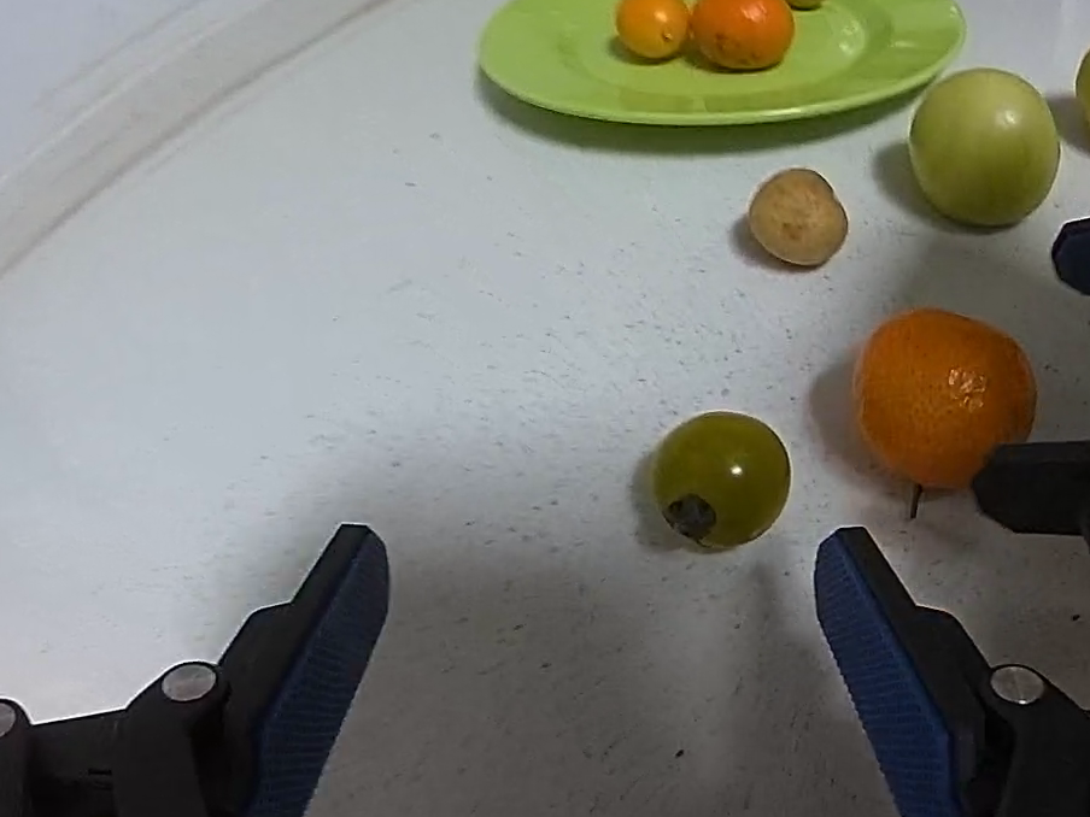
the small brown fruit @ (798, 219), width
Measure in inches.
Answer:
1.1 in, roughly.
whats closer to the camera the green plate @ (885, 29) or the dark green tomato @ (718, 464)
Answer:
The dark green tomato sits closer.
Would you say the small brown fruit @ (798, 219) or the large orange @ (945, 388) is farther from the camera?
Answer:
The small brown fruit is deeper.
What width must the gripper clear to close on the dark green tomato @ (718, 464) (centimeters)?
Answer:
2.8 cm, roughly.
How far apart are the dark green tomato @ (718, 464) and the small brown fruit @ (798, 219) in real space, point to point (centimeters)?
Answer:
Just about 8.3 cm.
